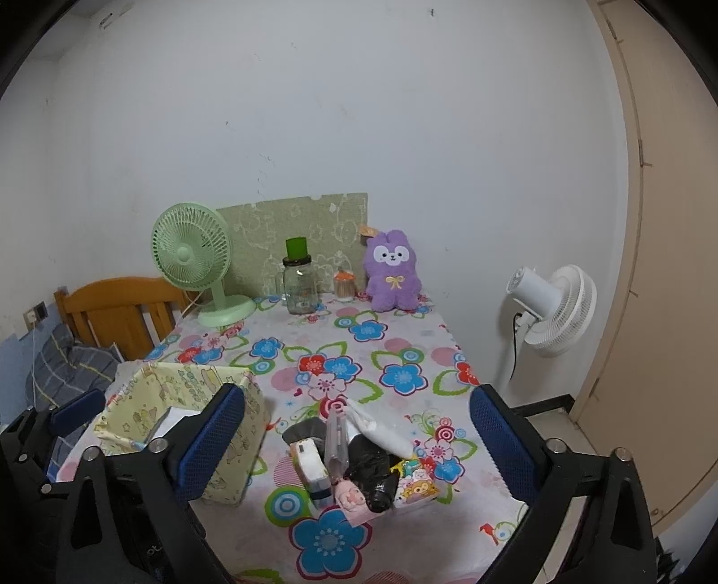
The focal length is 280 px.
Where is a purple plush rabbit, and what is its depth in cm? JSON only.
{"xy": [390, 260], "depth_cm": 67.9}
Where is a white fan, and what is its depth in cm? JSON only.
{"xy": [559, 307], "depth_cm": 61.3}
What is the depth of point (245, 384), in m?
0.310
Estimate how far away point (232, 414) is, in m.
0.097
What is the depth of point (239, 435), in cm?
27.1
